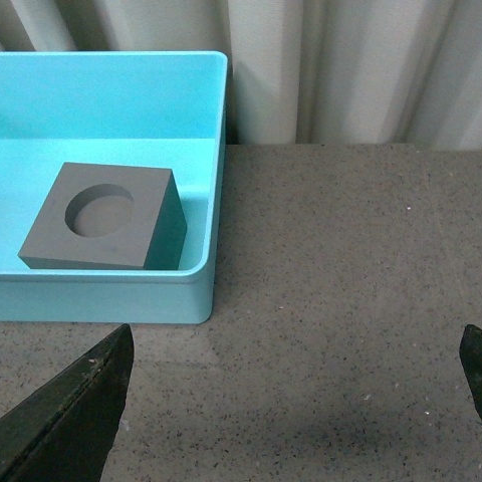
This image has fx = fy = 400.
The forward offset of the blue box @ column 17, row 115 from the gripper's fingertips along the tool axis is 0.362 m.
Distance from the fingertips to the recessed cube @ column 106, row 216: 0.239 m.
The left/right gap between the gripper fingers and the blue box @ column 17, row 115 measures 0.265 m left.
